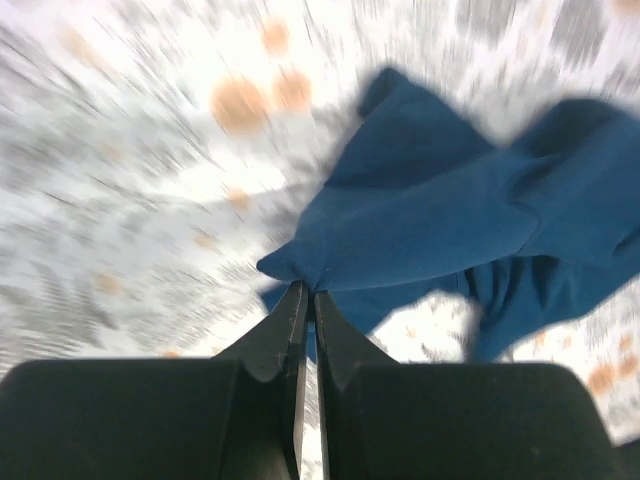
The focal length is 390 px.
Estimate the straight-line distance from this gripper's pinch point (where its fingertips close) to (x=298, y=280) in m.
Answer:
0.006

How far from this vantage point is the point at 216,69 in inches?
10.84

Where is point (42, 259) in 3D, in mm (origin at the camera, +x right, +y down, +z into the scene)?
(-193, 11, 278)

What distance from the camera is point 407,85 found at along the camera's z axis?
30.4 centimetres

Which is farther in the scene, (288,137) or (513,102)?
(513,102)

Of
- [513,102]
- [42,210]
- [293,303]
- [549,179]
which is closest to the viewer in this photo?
[293,303]

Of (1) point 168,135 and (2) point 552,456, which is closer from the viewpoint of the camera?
(2) point 552,456

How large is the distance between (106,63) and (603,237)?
436mm

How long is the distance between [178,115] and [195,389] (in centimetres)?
27.9

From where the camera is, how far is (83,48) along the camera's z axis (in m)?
0.252

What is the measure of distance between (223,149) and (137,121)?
6.1 centimetres

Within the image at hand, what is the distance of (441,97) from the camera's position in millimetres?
320

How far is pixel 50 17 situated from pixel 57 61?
25 millimetres

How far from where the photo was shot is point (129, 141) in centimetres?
27.3

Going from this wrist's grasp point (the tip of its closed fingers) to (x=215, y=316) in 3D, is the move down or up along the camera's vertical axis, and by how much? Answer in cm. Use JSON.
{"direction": "down", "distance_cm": 4.2}

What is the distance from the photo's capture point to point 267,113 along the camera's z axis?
29.2cm

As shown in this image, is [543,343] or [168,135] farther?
[543,343]

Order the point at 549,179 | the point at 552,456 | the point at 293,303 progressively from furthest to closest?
the point at 549,179
the point at 293,303
the point at 552,456

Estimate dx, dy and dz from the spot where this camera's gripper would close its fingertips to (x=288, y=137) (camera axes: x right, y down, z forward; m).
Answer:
(-0.017, -0.099, 0.151)

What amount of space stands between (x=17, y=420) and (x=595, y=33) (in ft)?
1.524

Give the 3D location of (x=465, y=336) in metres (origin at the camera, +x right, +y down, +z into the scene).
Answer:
(0.155, 0.094, 0.395)

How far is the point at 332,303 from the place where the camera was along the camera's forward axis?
0.118 metres

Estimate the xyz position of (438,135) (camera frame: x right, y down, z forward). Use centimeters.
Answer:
(10.2, -8.7, 31.5)

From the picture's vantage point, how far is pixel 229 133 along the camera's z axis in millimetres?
289

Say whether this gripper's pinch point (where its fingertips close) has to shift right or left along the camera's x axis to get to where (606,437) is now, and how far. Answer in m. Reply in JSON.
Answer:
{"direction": "right", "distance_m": 0.025}

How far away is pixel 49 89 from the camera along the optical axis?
9.97 inches

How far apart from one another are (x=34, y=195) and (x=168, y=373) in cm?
29.7
